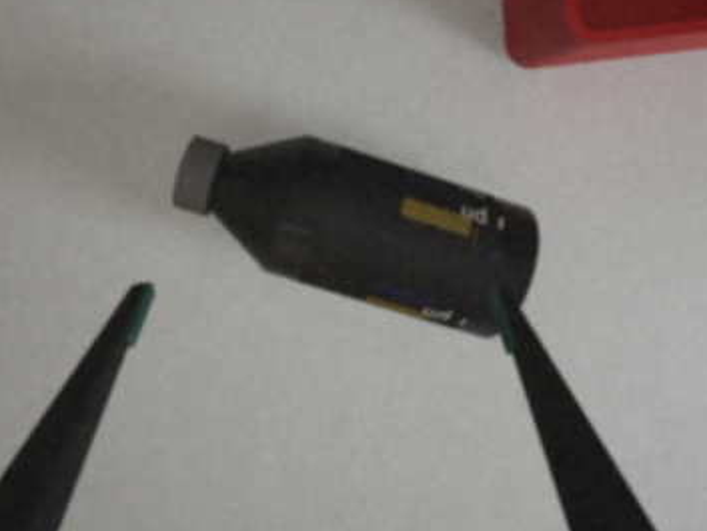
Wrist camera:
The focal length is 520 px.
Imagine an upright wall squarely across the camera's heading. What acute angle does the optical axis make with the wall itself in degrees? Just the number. 13
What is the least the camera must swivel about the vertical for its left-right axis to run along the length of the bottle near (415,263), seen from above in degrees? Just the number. 18
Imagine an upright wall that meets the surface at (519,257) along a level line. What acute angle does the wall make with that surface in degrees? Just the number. 70
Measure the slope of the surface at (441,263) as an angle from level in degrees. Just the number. 2
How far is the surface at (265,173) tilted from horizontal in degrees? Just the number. 40
